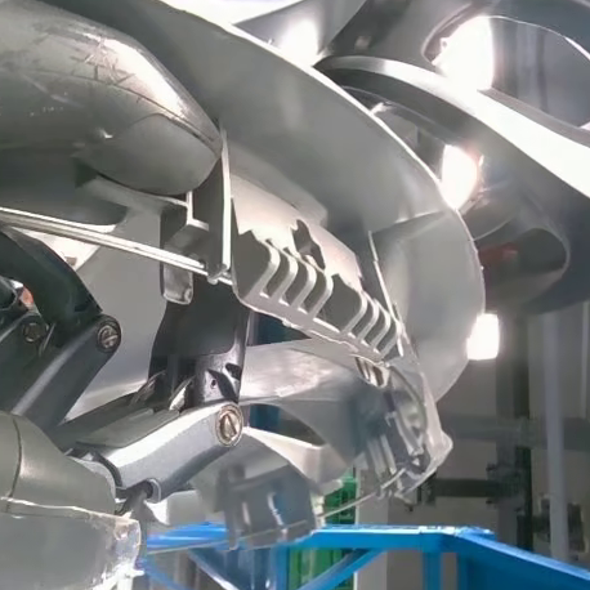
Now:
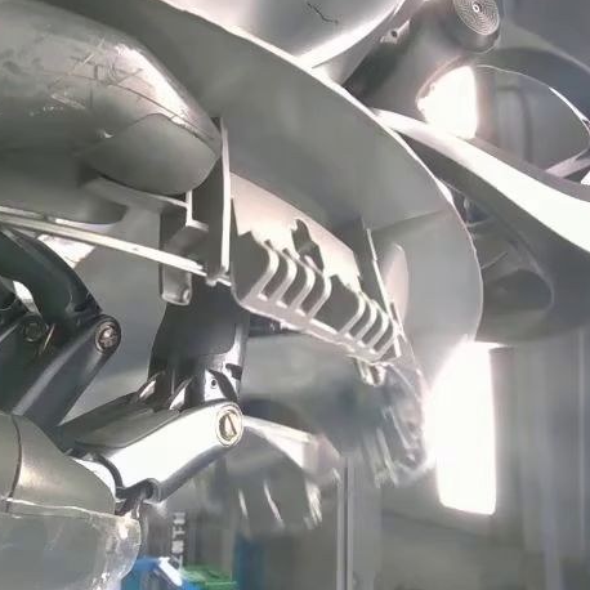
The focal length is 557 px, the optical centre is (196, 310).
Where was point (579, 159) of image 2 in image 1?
out of view
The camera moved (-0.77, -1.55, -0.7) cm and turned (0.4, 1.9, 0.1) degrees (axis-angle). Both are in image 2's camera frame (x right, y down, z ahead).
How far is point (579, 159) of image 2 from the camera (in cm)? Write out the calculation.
In image 1: out of view, so can't triangulate
Estimated depth: about 28.5 cm
